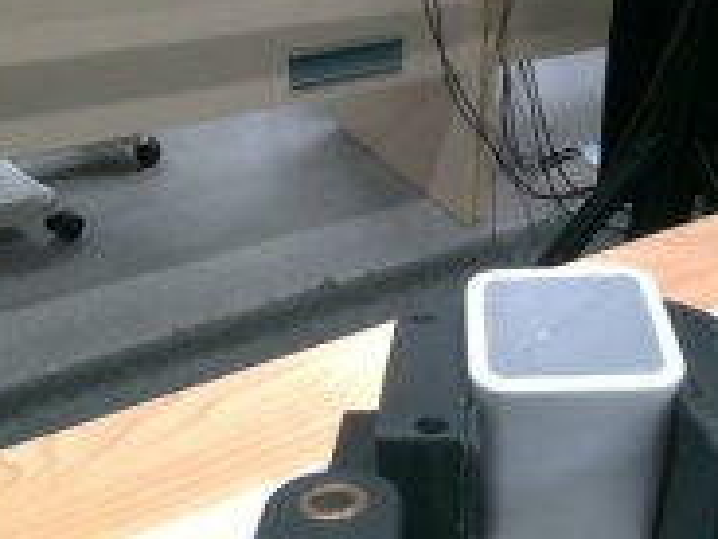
The spot at (446,87) to the spot at (173,353), how far?
(A) 0.293 metres
(B) 0.697 metres
(C) 0.452 metres
(D) 0.190 metres
(B) 0.697 metres

When you look at this photo, can you tell me which of the two, the spot at (700,349) or the spot at (185,271), is positioned farther away from the camera that took it?
(A) the spot at (700,349)
(B) the spot at (185,271)
(B) the spot at (185,271)

Tell me which of the spot at (142,169) and the white square tube at (571,497) sits nearer to the lens.
(A) the spot at (142,169)
(B) the white square tube at (571,497)
(B) the white square tube at (571,497)

From the viewpoint of this shot, is the spot at (173,353) under 2.5 metres away?
(A) Yes
(B) No
(A) Yes

How far does the camera sit from the spot at (446,87)?
(A) 0.778 metres
(B) 2.331 metres
(C) 1.617 metres
(D) 1.122 metres
(C) 1.617 metres

Where along the depth axis is the spot at (532,525), counting from the camera?
(A) 0.090 metres
(B) 0.062 metres
(A) 0.090 metres

camera to the spot at (107,439) distance pls
(A) 0.387 metres
(B) 0.181 metres
(A) 0.387 metres

